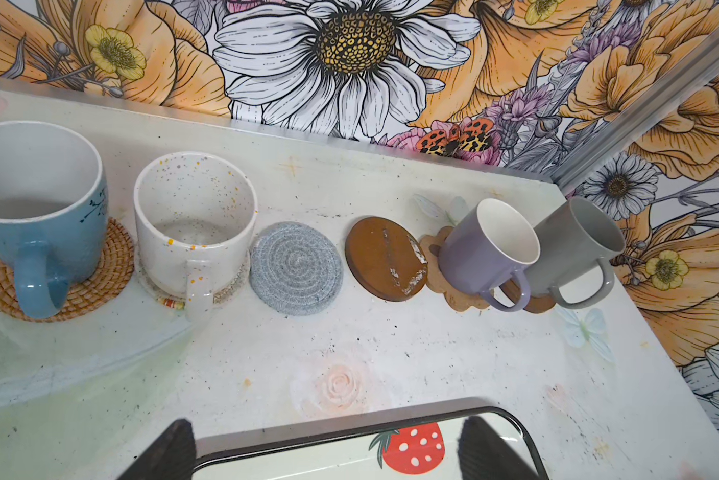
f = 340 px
From the tips of the fingers, how far forward along the approach axis is the grey-blue coaster at pixel 296,261?
Answer: I'd say 27.2 cm.
How much do the fingers need to go left or right to get in line with the white cup at pixel 194,193?
Answer: 12.1 cm to the left.
Can you confirm the jaws are lined up with the grey-blue coaster at pixel 296,261 to within 4 cm? Reply YES or NO.
Answer: NO.
what sideways move puts the gripper in line with the light blue cup at pixel 20,174?
Answer: 22.2 cm to the left, roughly.
In which lateral direction, left or right, does the tan coaster at pixel 101,287 sit relative to the gripper?
Answer: Left, judging by the image.
Side offset from my fingertips to the grey cup at pixel 582,238?
Answer: Just about 30.0 cm to the right.
What lateral offset separates the lavender cup at pixel 490,247 from the gripper's fingertips?
Answer: That's 18.2 cm to the right.
